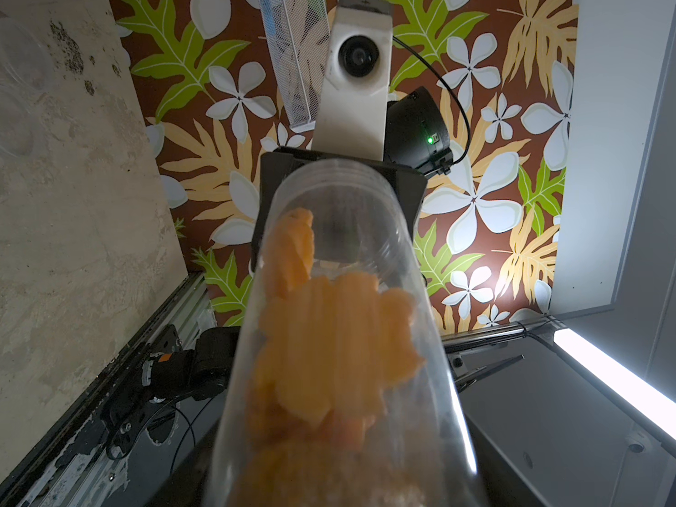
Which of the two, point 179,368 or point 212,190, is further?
point 212,190

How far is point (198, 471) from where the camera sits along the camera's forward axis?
0.070 m

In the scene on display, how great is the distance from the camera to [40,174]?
1.132ft

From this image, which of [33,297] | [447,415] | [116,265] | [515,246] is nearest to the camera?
[447,415]

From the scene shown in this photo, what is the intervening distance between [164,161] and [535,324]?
3.404ft

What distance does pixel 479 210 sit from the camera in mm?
766

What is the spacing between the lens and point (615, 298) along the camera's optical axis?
38.32 inches

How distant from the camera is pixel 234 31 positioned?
621 mm

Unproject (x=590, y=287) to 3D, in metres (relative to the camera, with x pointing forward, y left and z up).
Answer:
(0.932, -0.786, -0.100)

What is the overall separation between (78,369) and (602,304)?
131.7 centimetres

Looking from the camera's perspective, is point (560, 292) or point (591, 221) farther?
point (560, 292)

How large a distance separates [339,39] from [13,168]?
0.364m

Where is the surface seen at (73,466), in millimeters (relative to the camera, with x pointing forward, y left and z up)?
(330, 283, -213)

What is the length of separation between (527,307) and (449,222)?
358 millimetres

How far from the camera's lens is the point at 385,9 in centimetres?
16.1

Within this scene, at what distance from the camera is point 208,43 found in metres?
0.624

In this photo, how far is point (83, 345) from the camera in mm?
370

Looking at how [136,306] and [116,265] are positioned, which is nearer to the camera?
[116,265]

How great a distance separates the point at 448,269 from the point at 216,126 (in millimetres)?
646

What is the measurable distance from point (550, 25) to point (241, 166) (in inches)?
29.29

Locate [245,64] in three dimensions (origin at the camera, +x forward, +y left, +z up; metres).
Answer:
(0.639, 0.190, 0.366)

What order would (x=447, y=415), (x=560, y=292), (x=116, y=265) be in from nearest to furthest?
(x=447, y=415) < (x=116, y=265) < (x=560, y=292)

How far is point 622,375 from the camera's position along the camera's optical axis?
64.3cm
